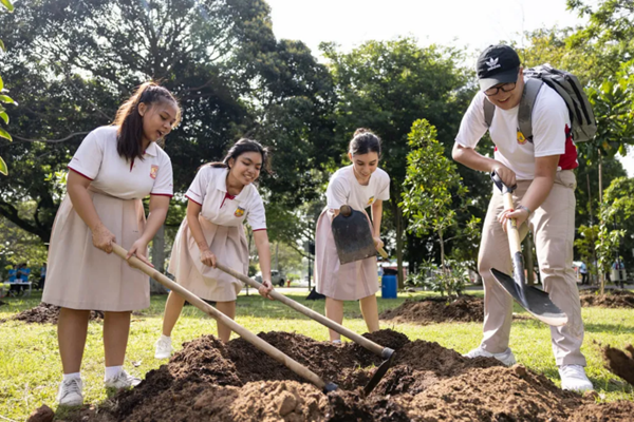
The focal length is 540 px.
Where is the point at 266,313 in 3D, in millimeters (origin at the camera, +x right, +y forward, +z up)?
(-898, 9734, -1844)

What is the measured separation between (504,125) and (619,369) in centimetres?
180

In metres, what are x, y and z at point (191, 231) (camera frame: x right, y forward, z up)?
(-0.99, 4.29, -0.16)

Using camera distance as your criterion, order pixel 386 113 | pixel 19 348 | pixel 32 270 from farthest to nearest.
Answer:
pixel 32 270 → pixel 386 113 → pixel 19 348

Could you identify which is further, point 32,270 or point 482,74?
point 32,270

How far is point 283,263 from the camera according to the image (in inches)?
2495

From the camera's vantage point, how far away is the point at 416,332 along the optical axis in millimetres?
6543

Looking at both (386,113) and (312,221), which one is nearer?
(386,113)

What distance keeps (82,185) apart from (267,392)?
174 centimetres

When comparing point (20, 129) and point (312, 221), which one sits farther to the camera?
point (312, 221)

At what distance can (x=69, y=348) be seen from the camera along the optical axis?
10.5 ft

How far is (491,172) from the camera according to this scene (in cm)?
382

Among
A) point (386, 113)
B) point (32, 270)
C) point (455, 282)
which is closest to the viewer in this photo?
point (455, 282)

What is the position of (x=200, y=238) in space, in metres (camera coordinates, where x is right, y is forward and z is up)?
(-0.91, 4.25, -0.22)

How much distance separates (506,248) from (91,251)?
2779mm

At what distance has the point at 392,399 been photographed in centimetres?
239

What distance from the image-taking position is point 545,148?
333 cm

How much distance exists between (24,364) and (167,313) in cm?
112

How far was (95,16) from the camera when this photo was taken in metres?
17.0

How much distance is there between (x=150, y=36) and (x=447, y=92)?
11.0 metres

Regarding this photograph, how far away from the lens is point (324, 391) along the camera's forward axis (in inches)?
96.7

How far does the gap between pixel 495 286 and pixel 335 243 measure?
4.46 ft

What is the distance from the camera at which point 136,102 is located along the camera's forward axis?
3.45 metres
